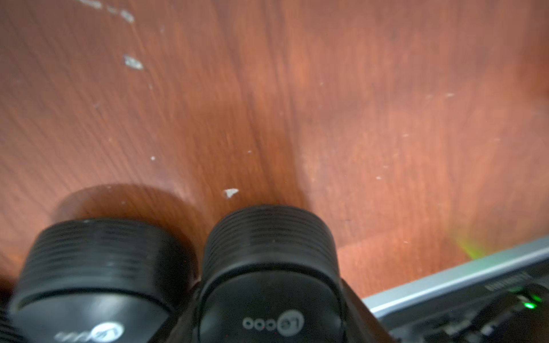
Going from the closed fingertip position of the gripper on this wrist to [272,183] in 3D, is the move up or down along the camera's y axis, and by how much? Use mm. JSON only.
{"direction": "up", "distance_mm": 47}

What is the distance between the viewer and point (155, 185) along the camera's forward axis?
0.084m

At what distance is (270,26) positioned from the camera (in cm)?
6.8

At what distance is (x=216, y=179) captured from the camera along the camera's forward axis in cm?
8.6

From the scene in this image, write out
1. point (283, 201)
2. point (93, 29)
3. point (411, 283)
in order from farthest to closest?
1. point (411, 283)
2. point (283, 201)
3. point (93, 29)

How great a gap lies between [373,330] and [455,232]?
108 mm

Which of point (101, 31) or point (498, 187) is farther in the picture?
point (498, 187)

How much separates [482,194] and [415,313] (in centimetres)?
8.6

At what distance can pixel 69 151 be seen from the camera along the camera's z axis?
74 mm

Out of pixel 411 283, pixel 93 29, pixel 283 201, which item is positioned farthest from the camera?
pixel 411 283

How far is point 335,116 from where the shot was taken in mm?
83

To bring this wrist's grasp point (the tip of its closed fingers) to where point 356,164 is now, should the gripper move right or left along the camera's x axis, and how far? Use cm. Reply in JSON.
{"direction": "right", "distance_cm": 4.2}

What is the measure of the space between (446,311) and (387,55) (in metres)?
0.167

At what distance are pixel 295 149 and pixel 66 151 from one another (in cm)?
9.1

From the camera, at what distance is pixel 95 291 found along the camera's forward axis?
0.066 meters

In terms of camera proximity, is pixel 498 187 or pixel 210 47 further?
pixel 498 187

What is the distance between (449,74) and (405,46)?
26 mm

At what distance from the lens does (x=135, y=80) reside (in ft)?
0.225

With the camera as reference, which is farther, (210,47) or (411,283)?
(411,283)

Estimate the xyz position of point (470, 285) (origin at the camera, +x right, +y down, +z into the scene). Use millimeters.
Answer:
(140, 71, 134)

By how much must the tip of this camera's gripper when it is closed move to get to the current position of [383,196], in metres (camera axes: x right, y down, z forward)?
(0.061, -0.041, 0.009)

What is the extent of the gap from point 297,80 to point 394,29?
0.134 feet

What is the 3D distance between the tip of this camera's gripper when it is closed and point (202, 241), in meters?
0.040

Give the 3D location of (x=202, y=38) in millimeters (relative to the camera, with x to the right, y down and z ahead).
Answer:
(-24, -45, 66)

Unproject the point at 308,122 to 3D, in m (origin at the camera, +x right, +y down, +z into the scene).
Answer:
(0.016, -0.022, 0.083)

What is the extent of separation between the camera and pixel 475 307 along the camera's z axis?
0.452 ft

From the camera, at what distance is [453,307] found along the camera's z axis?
13.5cm
